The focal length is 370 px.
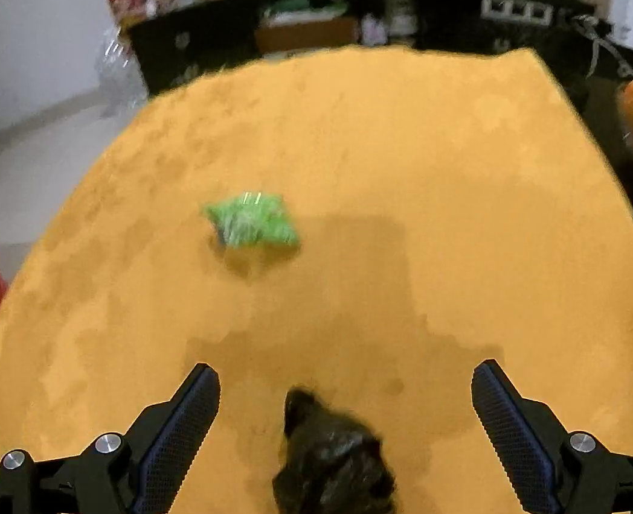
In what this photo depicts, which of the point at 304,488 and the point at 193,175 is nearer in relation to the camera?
the point at 304,488

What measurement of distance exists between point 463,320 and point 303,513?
13.0cm

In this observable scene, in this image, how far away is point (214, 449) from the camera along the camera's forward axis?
0.529 feet

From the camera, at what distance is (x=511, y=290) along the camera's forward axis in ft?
0.636

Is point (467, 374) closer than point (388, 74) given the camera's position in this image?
Yes

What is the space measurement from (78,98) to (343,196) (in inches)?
95.46

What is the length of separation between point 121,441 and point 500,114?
0.393 meters

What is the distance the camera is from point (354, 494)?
0.103 meters

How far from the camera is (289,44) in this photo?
118.3cm

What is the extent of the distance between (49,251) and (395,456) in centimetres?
34.2

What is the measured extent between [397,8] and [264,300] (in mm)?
1333

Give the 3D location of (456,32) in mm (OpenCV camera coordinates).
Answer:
(424, -715, 958)

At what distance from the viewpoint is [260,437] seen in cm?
16.3

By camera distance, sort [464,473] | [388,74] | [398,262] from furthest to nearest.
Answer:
[388,74] → [398,262] → [464,473]

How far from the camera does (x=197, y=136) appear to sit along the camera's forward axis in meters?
0.375

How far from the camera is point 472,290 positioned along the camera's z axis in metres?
0.199

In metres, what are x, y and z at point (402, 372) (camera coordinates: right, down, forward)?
(0.042, 0.057, 0.175)

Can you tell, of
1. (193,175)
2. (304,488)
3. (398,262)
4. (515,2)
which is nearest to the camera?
(304,488)

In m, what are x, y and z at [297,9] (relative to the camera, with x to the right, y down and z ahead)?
(-0.086, -0.886, 1.122)

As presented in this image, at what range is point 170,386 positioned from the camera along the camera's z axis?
0.188m

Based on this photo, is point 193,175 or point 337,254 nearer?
point 337,254

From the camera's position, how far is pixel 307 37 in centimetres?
115.7

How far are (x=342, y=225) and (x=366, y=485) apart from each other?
17.4 centimetres
